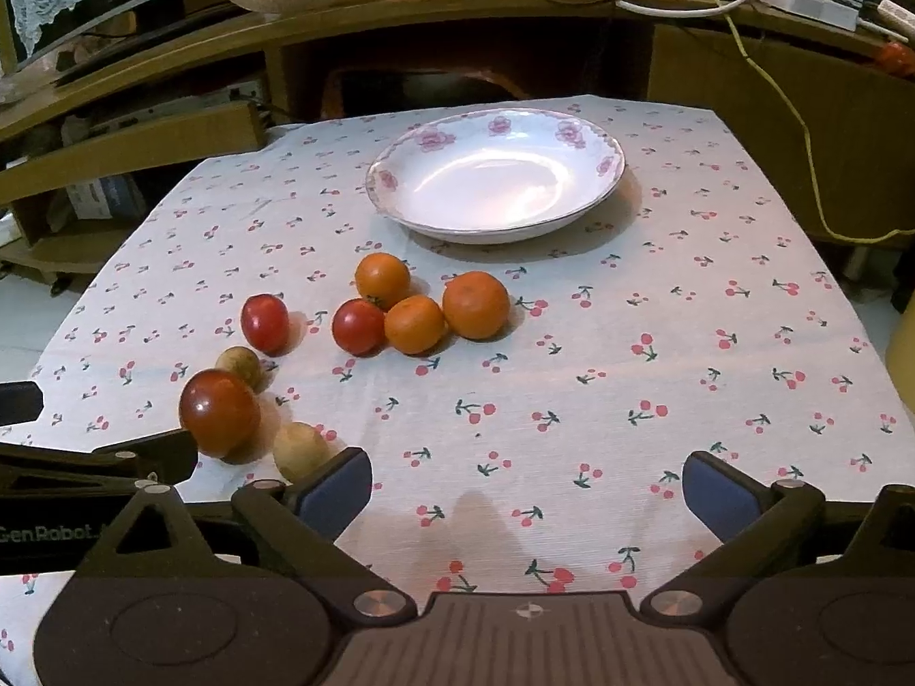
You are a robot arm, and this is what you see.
Horizontally in the image, the dark red round fruit at x=359, y=321 is, relative to the white floral plate at x=503, y=173, to the left.
Along the camera's depth axis, the white floral plate at x=503, y=173 relative to the dark red round fruit at x=359, y=321 is farther.
With the white floral plate at x=503, y=173 as reference, camera depth of the orange fruit at x=473, y=303: closer.
